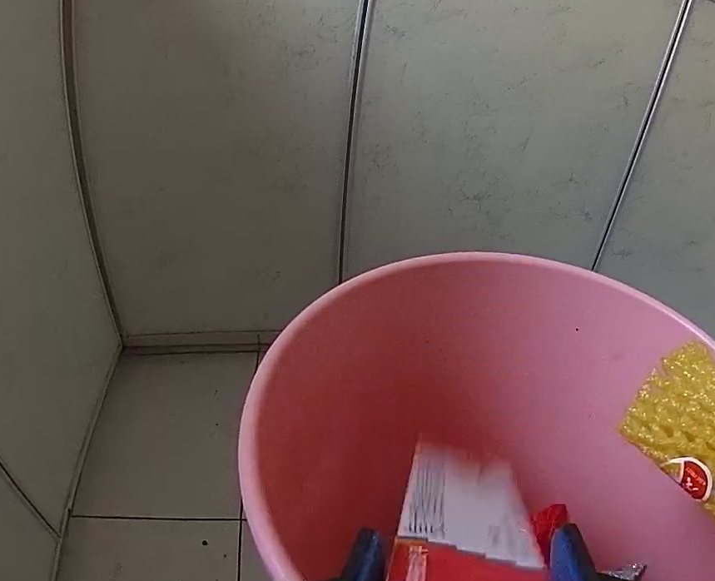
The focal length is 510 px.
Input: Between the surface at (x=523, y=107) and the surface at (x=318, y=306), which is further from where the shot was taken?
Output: the surface at (x=523, y=107)
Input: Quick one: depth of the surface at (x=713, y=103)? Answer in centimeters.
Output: 58.7 cm
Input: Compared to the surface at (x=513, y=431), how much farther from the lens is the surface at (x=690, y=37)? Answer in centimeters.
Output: 23.9 cm
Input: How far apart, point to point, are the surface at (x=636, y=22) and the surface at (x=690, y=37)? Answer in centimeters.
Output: 8.7 cm
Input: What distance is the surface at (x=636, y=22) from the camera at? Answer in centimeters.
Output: 53.5 cm
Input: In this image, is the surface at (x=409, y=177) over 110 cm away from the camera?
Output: no
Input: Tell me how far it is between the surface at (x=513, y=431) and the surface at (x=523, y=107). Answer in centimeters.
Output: 47.8 cm
